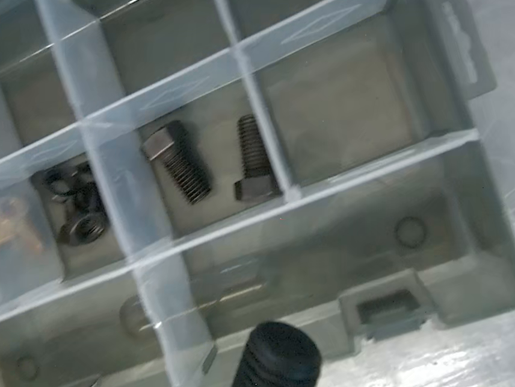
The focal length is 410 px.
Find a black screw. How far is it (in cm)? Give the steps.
Location: (168, 145)
Edges: (157, 129), (200, 199)
Apparent size = sqrt((200 - 157)^2 + (199 - 129)^2) = 82 px
Real size ≈ 4.1 cm
Distance from the camera = focal length * real size / apparent size = 410 * 4.1 / 82 = 20.5 cm
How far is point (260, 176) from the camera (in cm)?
19.6
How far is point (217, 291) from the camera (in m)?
0.228
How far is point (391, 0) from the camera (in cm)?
18.3
